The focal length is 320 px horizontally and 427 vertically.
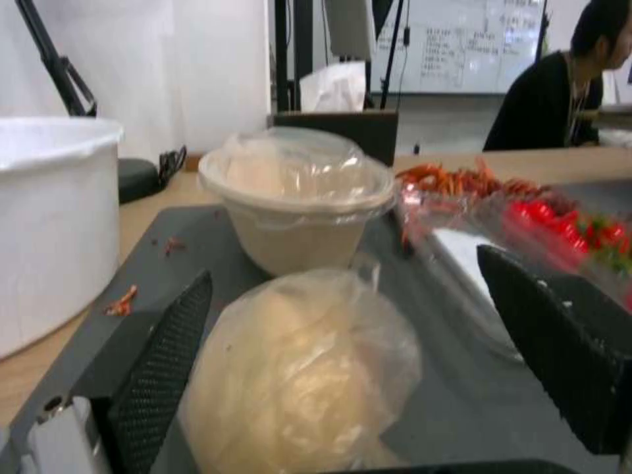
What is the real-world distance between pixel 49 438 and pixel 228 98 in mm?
561

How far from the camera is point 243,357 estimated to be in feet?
0.373

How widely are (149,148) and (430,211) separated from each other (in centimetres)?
52.7

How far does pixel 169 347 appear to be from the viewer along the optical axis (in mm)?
90

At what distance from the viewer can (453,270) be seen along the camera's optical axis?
0.233 metres

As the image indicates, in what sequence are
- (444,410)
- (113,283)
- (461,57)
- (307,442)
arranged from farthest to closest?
(461,57) > (113,283) > (444,410) > (307,442)

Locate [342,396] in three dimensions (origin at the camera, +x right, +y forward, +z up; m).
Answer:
(0.010, 0.113, -0.042)

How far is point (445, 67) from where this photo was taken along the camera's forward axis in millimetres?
2535

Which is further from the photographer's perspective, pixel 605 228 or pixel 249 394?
pixel 605 228

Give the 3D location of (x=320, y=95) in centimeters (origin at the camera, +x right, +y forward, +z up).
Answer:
(1.1, 58.2, 19.6)

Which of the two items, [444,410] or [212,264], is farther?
[212,264]

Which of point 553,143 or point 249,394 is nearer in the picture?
point 249,394

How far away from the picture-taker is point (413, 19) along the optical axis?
2391 mm

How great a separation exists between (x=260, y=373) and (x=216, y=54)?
0.532m

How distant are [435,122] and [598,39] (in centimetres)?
143.9

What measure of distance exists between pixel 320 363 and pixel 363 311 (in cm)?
2.6

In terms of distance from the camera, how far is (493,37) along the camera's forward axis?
2554mm

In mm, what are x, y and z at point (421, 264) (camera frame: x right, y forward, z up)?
(91, 277, -16)

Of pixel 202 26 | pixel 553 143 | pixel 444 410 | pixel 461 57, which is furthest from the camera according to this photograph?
pixel 461 57

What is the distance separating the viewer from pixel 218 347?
12.1 centimetres

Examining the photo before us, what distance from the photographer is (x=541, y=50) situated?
104.53 inches

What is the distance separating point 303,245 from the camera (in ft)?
0.687

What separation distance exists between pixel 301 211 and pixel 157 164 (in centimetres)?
52.2
